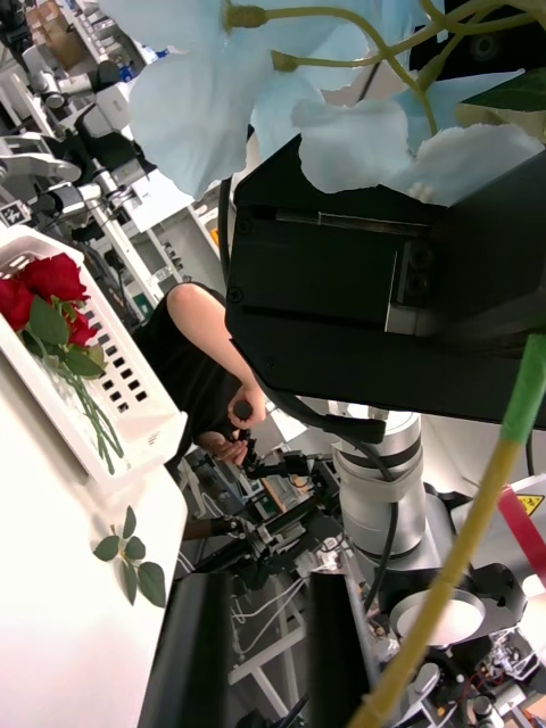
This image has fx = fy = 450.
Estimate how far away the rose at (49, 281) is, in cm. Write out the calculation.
Physical span: about 6.8 cm
Edge pixels: (28, 287), (78, 275)
Span in pixels = sqrt((78 - 28)^2 + (287 - 275)^2) = 51 px
Distance from the camera = focal length * physical span / span in pixels = 450 * 6.8 / 51 = 60.0 cm
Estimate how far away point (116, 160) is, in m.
2.007
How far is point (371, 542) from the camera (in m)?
0.374
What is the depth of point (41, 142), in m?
1.892
